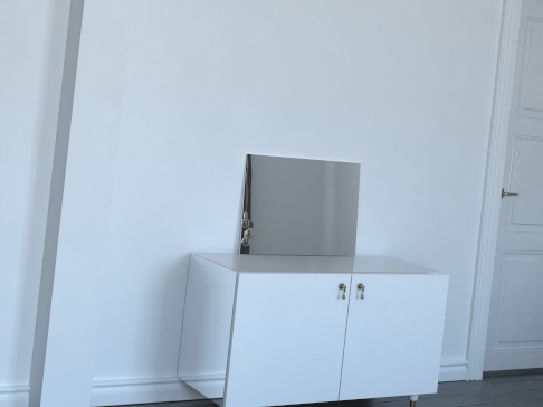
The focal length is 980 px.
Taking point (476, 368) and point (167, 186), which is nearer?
point (167, 186)

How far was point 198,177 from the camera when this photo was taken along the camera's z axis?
493 centimetres

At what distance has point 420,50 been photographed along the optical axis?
5471 millimetres

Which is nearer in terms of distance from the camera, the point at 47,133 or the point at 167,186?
the point at 47,133

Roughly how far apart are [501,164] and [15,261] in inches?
112

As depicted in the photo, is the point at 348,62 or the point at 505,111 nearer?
the point at 348,62

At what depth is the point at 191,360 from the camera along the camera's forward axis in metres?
4.87

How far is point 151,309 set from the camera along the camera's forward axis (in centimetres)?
491

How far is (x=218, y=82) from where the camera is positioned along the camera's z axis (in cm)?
492

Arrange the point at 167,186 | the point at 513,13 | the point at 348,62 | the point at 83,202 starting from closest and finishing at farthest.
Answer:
1. the point at 83,202
2. the point at 167,186
3. the point at 348,62
4. the point at 513,13

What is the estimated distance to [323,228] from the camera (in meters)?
5.27

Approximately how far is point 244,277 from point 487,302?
2011 mm

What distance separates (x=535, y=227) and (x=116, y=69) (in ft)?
9.80

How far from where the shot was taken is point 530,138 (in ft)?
19.7

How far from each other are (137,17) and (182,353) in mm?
1647

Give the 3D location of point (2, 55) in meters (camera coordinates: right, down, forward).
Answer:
(-1.17, -0.66, 4.43)

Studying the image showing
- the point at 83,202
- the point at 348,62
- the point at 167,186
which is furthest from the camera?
the point at 348,62

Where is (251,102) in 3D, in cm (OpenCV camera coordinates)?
(-10, -52, 502)

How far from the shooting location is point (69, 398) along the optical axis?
4567 millimetres

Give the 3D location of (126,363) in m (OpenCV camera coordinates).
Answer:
(-0.68, 0.76, 4.89)

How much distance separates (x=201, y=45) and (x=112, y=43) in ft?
1.82

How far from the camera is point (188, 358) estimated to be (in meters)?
4.91

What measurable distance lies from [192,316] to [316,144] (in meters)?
1.11
